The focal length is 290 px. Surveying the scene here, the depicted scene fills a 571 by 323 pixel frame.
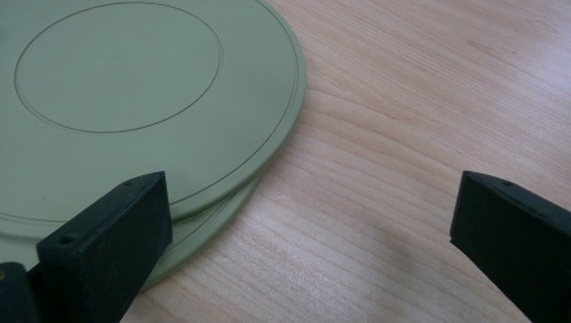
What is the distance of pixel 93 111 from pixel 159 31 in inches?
1.96

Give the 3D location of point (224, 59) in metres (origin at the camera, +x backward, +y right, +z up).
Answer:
(-0.120, -0.025, 0.042)

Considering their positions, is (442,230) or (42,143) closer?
(42,143)

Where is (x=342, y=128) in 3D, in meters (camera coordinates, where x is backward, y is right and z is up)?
(-0.142, 0.028, 0.016)

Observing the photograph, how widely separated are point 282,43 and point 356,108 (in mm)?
49

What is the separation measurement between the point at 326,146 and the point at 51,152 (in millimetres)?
102

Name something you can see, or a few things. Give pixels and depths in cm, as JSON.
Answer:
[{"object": "plates", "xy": [222, 195], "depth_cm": 10.7}]

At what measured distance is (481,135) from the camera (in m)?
0.149

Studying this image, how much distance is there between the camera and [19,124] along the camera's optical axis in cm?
9.4

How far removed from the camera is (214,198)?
0.104 meters

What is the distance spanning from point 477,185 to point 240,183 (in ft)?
0.232

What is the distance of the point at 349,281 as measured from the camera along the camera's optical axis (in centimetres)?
10.7

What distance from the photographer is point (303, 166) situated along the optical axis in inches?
5.10

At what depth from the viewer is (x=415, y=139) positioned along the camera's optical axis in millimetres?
143

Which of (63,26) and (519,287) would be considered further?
(63,26)

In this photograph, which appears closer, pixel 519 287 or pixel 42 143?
pixel 519 287

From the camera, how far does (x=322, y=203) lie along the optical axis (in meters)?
0.121

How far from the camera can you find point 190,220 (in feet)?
0.314
